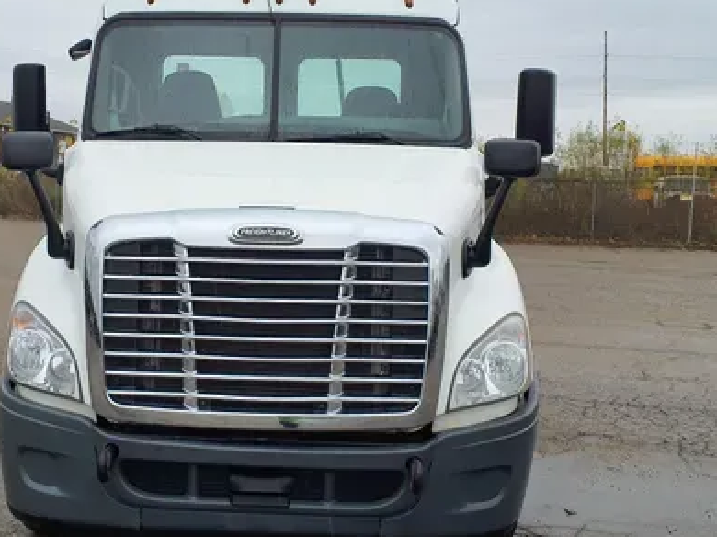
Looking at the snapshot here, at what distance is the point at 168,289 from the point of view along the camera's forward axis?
12.5ft

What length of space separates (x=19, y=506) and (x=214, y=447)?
833mm

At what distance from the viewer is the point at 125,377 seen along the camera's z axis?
380 centimetres

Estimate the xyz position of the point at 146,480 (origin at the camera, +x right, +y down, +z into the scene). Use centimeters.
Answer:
(-78, 78, 380)

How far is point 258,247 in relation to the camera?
3746mm

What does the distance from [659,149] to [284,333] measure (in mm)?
43267

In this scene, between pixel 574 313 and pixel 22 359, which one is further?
pixel 574 313

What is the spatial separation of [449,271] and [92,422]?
1.44 meters

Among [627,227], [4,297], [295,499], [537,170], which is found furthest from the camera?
[627,227]

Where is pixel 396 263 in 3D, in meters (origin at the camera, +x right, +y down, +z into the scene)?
(0.13, -0.02, 3.81)

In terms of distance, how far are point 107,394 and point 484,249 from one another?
1.65 meters

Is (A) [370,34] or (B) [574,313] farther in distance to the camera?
(B) [574,313]

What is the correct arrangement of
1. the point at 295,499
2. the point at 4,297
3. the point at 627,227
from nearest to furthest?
the point at 295,499
the point at 4,297
the point at 627,227

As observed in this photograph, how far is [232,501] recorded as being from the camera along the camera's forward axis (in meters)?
3.76

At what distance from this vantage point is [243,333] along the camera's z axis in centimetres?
382

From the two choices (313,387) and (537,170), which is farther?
(537,170)

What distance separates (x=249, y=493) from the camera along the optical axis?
375 centimetres

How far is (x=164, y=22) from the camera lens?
5.45 m

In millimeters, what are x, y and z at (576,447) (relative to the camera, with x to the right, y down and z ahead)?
(1318, 1089, 6530)

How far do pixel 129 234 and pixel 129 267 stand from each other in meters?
0.12

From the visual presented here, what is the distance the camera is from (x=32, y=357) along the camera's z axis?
3917 millimetres

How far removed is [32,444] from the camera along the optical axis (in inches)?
150

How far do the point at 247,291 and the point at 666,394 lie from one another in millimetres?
5238
